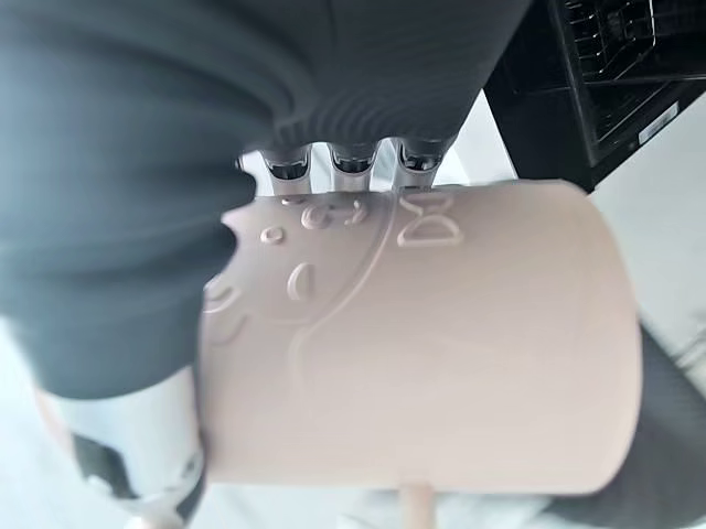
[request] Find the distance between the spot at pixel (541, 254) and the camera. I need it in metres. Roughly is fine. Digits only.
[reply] 0.07
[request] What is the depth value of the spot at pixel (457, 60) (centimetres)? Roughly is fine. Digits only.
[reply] 6
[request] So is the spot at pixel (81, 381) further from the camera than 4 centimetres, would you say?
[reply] Yes
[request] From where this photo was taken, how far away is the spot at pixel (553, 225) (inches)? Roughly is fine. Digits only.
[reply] 3
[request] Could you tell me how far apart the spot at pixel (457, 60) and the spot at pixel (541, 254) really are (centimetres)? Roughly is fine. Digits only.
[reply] 4
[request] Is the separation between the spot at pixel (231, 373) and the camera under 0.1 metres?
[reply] Yes
